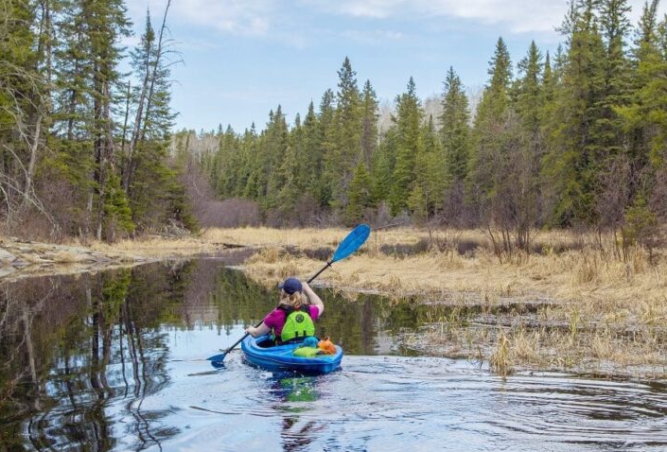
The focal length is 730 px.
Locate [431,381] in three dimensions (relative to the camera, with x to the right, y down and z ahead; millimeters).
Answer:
(1165, 1838, 8621)

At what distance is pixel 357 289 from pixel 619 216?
706 centimetres

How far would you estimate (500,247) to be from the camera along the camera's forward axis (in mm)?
22056

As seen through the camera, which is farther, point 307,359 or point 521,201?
point 521,201

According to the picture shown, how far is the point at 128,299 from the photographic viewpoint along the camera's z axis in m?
18.1

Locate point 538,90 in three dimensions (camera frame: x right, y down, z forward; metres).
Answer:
(17.59, -11.63, 61.64)

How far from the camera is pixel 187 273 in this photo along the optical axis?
26275 millimetres

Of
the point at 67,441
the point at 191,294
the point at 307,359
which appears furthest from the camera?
the point at 191,294

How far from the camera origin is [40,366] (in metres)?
9.93

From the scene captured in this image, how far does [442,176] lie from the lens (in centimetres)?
6683

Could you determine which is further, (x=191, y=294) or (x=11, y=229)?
(x=11, y=229)

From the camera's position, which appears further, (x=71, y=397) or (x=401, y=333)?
(x=401, y=333)

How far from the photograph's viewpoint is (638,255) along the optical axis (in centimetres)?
1663

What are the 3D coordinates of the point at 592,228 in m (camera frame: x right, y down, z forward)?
(7.24, 0.07, 20.07)

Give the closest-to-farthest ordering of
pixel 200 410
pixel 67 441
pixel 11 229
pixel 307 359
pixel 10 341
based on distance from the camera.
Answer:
pixel 67 441 < pixel 200 410 < pixel 307 359 < pixel 10 341 < pixel 11 229

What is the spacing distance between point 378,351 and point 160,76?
112ft

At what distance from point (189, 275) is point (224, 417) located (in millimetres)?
18387

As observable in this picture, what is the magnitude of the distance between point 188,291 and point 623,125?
29816mm

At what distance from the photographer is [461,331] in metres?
11.8

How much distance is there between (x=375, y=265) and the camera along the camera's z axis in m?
24.9

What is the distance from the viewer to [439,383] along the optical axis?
27.9ft

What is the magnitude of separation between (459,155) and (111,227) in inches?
1465

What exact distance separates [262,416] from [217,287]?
13765mm
